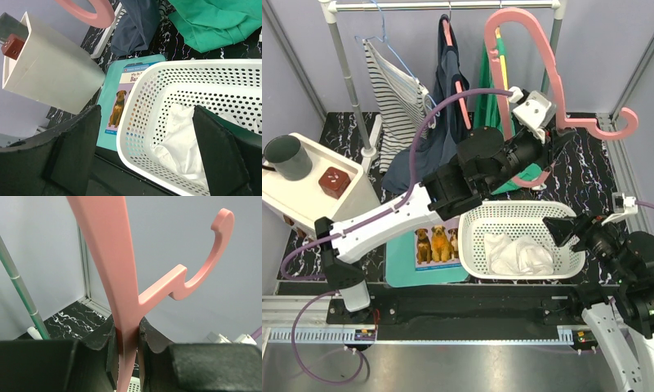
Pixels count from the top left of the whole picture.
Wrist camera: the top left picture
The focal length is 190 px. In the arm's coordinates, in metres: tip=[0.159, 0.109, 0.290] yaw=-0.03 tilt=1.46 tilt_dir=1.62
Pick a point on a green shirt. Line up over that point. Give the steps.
Green shirt: at (217, 7)
Spot straight below the gripper: (232, 159)
Gap right in the image: about 0.058 m (measured in the arm's xy plane; from this camera angle, the point appears left of the landing spot)
Gap up in the image: about 0.326 m
Image right, in the arm's axes = (cos(yaw), sin(yaw)) = (cos(-0.03), sin(-0.03)) = (1.000, -0.030)
Image up, in the arm's axes = (-sin(yaw), cos(yaw)) = (0.030, 1.000)
Move = gap right * image right + gap up * image up = 0.058 * (1.000, -0.030) + 0.326 * (0.030, 1.000) = (0.068, 0.324) m
Goal = tip + move = (0.159, 0.109) + (0.068, 0.324) = (0.227, 0.433) m
Distance to move = sqrt(0.068^2 + 0.324^2) = 0.331 m
Lined up before moving (within 0.02 m)? 0.331 >= 0.02, so no
